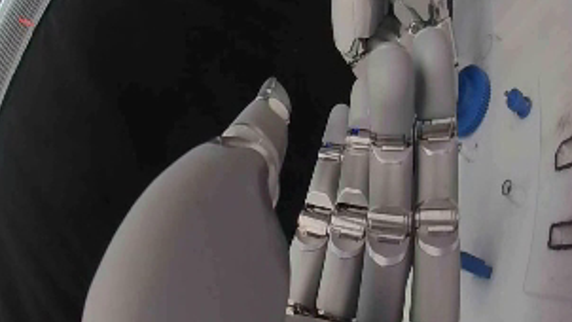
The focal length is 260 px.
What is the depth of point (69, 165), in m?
0.69
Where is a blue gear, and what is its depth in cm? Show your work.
Position in the image: (474, 91)
Edges: (471, 134), (475, 67)
Apparent size = √((475 − 471)² + (134 − 67)²) = 67 px
Physical size ≈ 5.3 cm
Distance from the camera = focal length × physical size ÷ apparent size = 260 × 5.3 ÷ 67 = 20.6 cm
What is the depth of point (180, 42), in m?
0.72
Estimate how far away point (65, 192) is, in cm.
67.1
